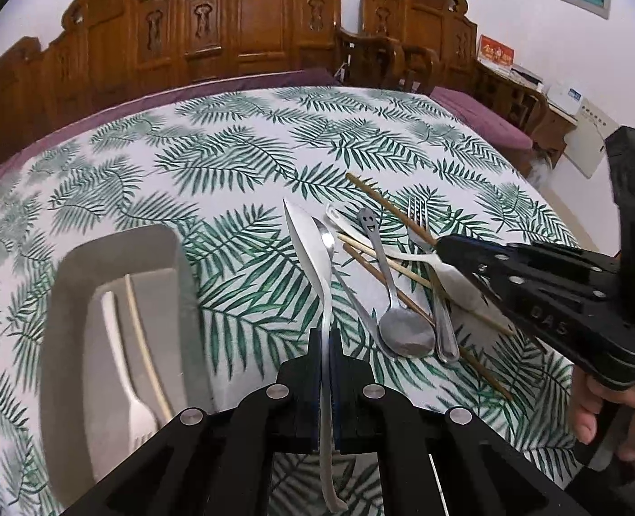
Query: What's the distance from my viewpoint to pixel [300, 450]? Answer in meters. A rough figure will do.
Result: 0.06
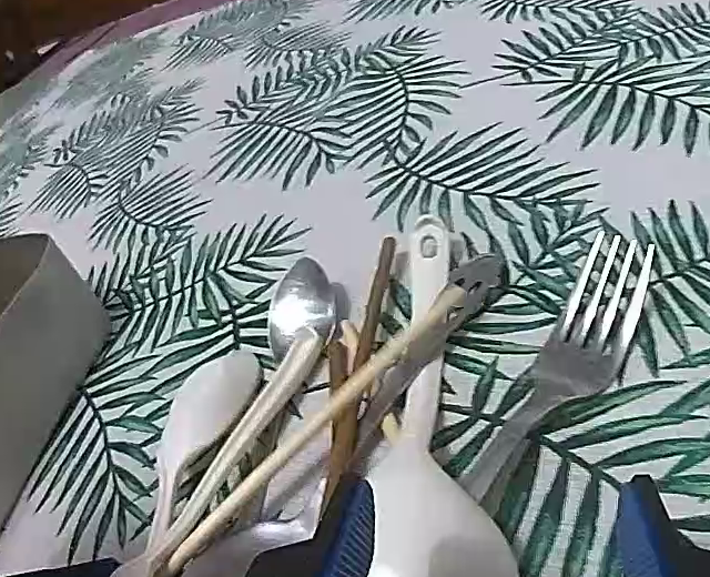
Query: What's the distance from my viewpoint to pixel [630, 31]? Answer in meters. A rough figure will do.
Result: 0.35
